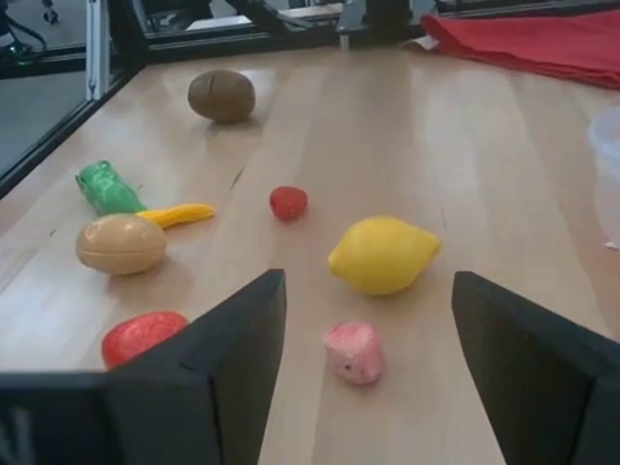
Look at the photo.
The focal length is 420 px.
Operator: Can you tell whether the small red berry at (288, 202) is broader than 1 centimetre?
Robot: yes
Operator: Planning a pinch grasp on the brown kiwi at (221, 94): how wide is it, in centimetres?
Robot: approximately 6.6 centimetres
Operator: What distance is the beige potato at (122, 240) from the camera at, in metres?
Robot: approximately 0.263 metres
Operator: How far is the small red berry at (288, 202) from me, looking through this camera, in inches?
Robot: approximately 11.7 inches
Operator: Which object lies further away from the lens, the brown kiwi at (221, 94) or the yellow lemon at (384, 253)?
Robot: the brown kiwi
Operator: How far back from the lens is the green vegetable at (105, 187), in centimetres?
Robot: approximately 32.4 centimetres
